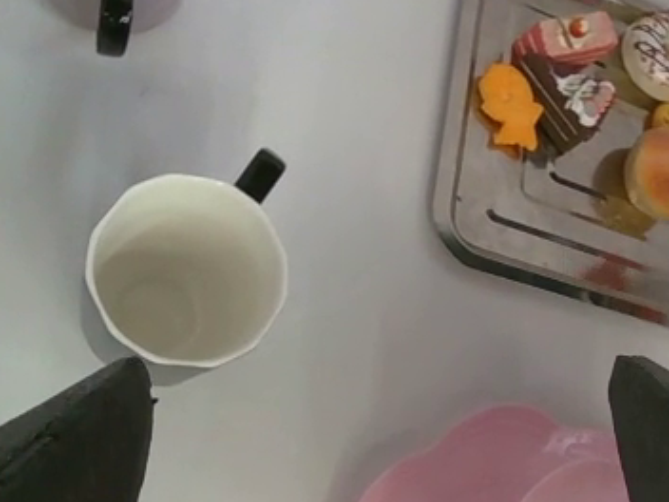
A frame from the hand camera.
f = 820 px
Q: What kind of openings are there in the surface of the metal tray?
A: The tray has long, narrow slots cut into it.
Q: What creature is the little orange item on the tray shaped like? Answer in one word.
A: Fish
Q: which of the point at (219, 413) and the point at (335, 154) does the camera see from farther away
Answer in JSON.
A: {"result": "point at (335, 154)"}
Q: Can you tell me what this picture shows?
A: An empty white mug with a black handle sits on a pale surface near a metal tray of small cake-like and bread-like items, with part of a pink object and dark gripper fingers at the bottom.
Q: What's the depth of the white mug near (189, 274) in this frame? (Unit: inches) Answer in JSON.
A: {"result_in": 17.1}
